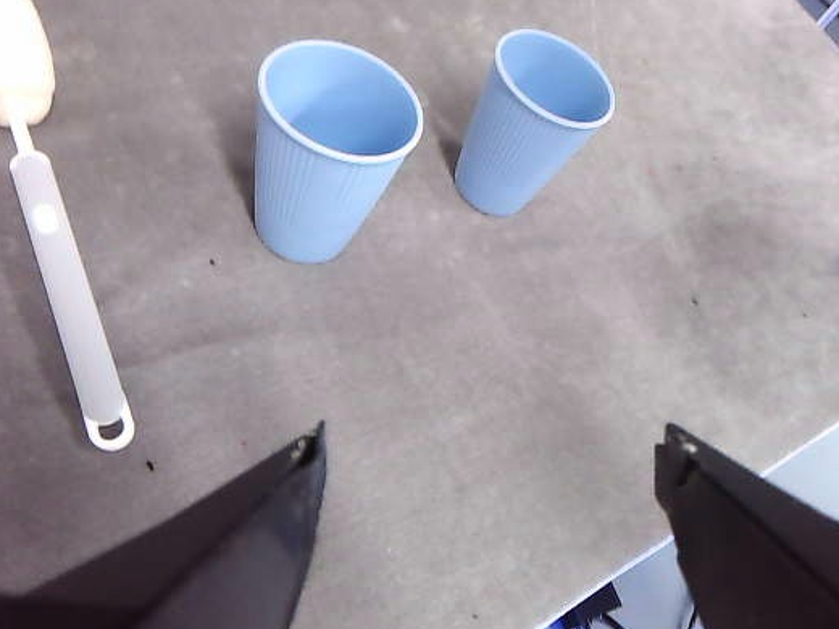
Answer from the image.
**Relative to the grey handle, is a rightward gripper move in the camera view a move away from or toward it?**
Away from.

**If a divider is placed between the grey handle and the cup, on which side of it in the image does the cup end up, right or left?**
Right.

